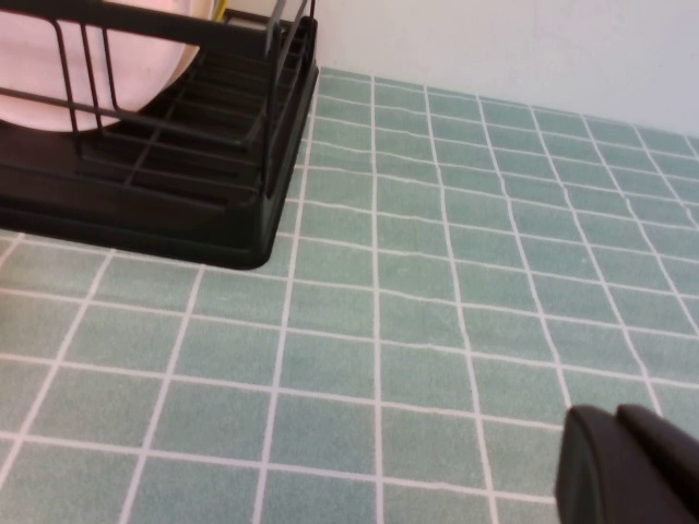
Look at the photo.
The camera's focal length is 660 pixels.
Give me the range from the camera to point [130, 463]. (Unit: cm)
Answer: 22.8 cm
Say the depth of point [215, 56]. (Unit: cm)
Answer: 41.6 cm
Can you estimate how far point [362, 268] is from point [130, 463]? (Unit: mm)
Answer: 143 mm
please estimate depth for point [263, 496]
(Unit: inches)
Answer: 9.0 in
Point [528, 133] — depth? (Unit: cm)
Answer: 45.5 cm
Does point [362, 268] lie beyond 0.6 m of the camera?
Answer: no
